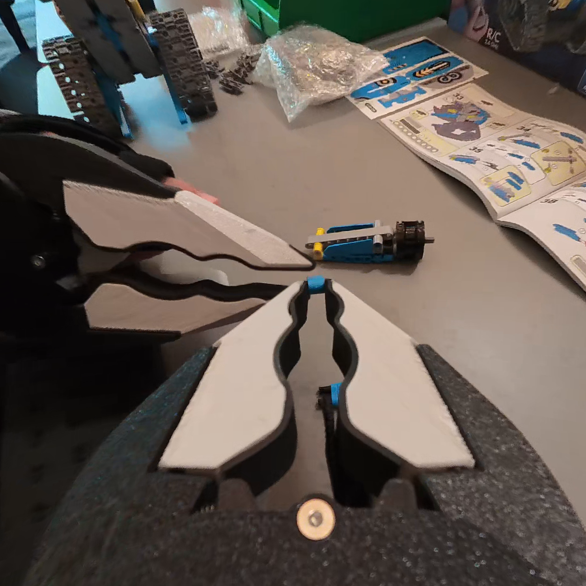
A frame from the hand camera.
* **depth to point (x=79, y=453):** 18.9 cm.
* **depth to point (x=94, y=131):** 20.5 cm.
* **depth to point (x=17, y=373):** 22.6 cm.
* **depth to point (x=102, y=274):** 16.2 cm.
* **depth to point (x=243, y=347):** 9.4 cm.
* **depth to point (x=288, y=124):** 38.8 cm.
